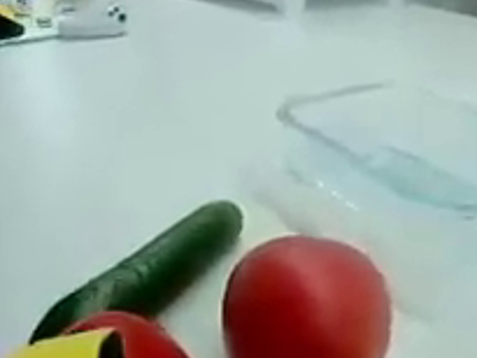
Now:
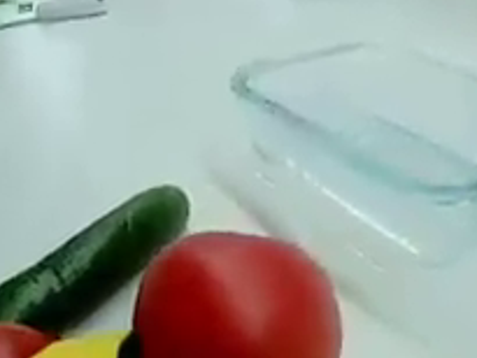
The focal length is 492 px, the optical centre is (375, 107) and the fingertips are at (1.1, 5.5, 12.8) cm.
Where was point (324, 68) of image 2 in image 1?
[353, 103]
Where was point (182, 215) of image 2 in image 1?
[237, 226]
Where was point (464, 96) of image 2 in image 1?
[474, 132]
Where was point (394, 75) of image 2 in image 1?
[413, 111]
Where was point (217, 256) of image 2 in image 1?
[294, 254]
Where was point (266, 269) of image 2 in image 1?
[333, 264]
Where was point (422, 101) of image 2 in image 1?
[438, 134]
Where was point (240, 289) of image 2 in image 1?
[313, 279]
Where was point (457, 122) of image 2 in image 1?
[469, 153]
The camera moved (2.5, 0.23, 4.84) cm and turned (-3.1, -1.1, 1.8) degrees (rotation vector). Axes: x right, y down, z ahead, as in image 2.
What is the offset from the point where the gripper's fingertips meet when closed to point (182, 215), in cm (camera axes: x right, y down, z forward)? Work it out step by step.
Same point in image 1: (237, 226)
Lens distortion: too large to triangulate
Depth ≈ 24.0 cm
Right of the camera ≈ -10.1 cm
Down from the camera ≈ 5.7 cm
Offset = (right, down, depth) − fingertips = (-10.1, 5.7, 24.0) − (1.1, 5.5, 12.8) = (-11.2, 0.2, 11.2) cm
Between the fingers? no
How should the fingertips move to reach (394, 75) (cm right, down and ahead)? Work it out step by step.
Same point in image 1: (413, 111)
Lens distortion: small
Without the rotation = (413, 111) rotated by (3.1, 1.1, -1.8) degrees = (422, 83)
Shift in x = 422 − 394 = 28 px
Pixels from centre = 422 − 375 = 47 px
Depth = (focal length × move right − pixels from centre × move ahead) ÷ shift = (492 × 2.5 − 47 × 4.84) ÷ 28 = (1230 − 227.48) ÷ 28 = 1002.52 ÷ 28 = 35.8 cm
Right of the camera = (x − centre x) × depth ÷ focal length = (394 − 375) × 35.8 ÷ 492 = 1.4 cm
Down from the camera = (y − centre y) × depth ÷ focal length = (75 − 107) × 35.8 ÷ 492 = -2.3 cm
Offset = (right, down, depth) − fingertips = (1.4, -2.3, 35.8) − (1.1, 5.5, 12.8) = (0.3, -7.8, 23.0) cm
Between the fingers? no
